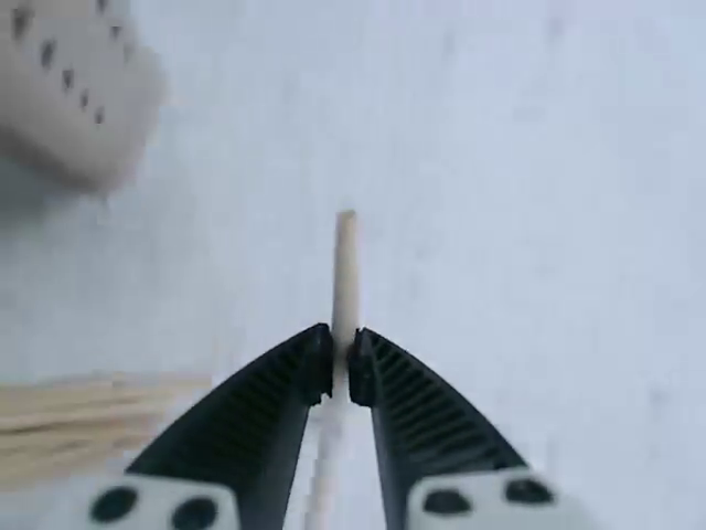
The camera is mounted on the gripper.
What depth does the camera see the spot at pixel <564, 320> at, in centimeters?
That's 27.8 centimeters.
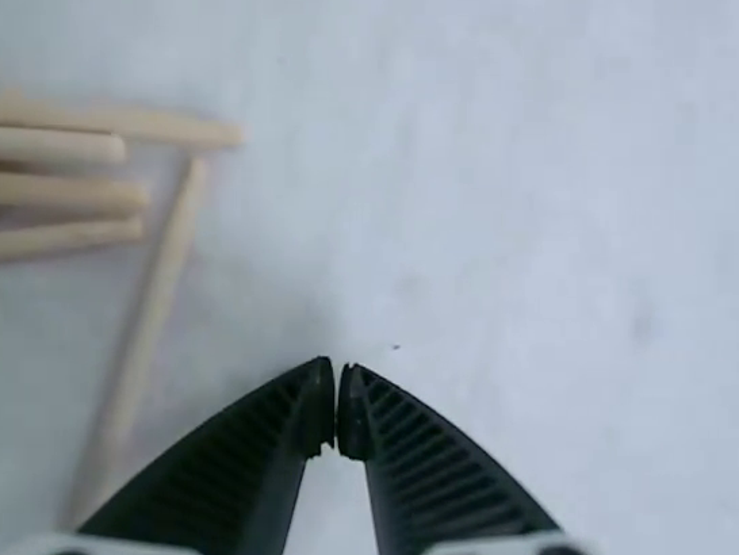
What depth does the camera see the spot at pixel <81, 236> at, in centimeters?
That's 12.2 centimeters.
